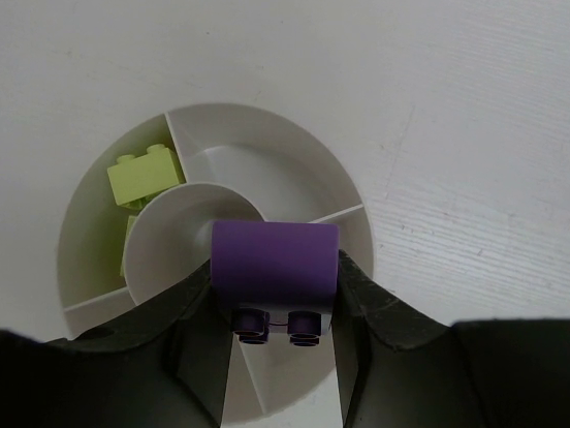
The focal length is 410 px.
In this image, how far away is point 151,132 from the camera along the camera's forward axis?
20.0 centimetres

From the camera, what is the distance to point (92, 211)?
0.668ft

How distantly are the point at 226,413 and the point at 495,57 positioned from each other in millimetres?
291

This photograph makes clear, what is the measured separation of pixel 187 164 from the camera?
19.8 cm

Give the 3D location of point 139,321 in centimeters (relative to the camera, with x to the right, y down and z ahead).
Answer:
(-3.0, 2.2, 8.3)

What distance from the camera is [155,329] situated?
7.8 cm

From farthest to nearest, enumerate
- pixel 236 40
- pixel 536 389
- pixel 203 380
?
pixel 236 40 > pixel 203 380 > pixel 536 389

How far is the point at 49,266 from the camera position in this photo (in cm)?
28.5

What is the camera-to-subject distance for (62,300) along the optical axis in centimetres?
18.8

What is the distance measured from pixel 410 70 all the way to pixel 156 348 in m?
0.279

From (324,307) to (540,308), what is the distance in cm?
23.1

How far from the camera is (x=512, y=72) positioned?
0.285 m

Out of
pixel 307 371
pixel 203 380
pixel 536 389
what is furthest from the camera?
pixel 307 371

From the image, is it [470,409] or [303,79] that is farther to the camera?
[303,79]

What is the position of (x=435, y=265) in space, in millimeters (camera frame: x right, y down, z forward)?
(103, 35, 274)

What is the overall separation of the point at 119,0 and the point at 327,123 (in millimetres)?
183

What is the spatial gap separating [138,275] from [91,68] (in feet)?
0.665

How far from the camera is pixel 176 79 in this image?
11.61 inches

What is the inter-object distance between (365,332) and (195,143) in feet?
0.584

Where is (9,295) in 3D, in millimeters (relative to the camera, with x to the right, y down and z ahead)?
(-192, 56, 285)

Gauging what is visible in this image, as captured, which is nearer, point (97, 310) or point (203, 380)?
point (203, 380)

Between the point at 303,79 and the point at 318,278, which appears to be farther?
the point at 303,79

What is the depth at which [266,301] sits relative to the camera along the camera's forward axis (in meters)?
0.108
